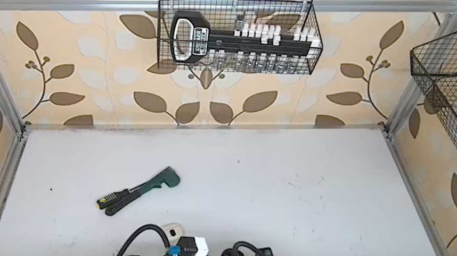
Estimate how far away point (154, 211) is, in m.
1.033
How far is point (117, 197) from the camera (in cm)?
104.0
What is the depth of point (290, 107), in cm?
120.2
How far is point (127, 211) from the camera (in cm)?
103.9
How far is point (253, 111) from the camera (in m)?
1.222
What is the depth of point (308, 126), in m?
1.258
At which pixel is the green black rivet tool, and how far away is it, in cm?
(169, 178), 108.6 cm
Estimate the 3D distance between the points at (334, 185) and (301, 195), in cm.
10.5
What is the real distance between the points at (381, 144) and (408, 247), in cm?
35.5
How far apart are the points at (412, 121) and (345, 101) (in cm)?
20.8
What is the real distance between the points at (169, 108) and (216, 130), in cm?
16.7
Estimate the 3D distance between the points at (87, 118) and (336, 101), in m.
0.771
